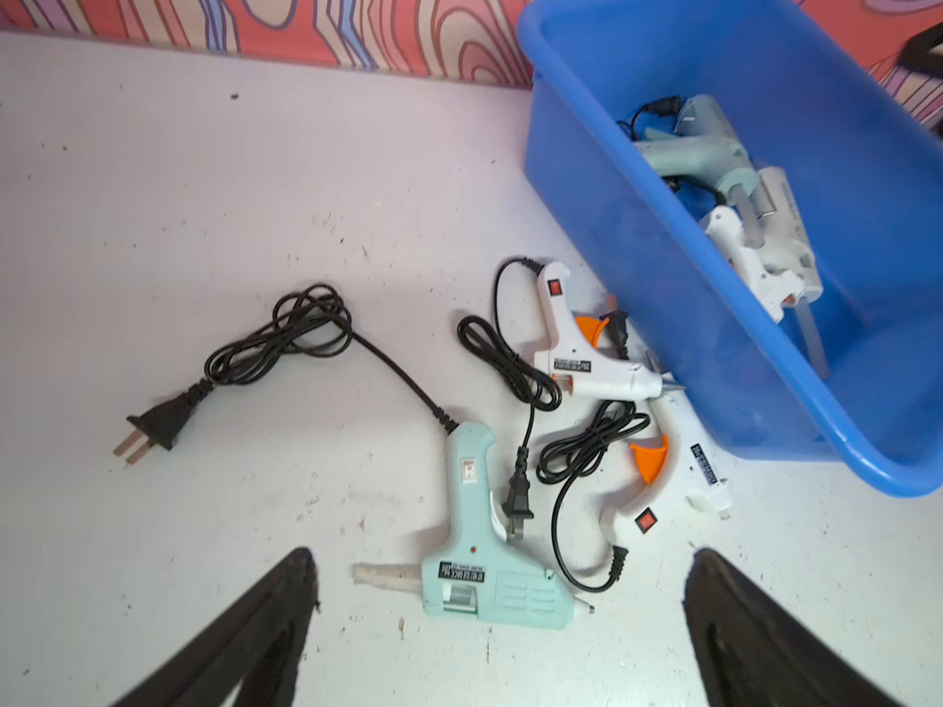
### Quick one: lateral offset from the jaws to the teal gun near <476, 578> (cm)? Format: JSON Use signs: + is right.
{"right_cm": -1.5}

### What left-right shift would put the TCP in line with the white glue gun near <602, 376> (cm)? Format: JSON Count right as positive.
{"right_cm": 7.9}

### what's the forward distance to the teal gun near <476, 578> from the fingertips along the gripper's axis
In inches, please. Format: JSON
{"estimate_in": 3.7}

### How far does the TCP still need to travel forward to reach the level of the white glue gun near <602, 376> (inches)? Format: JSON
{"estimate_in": 7.9}

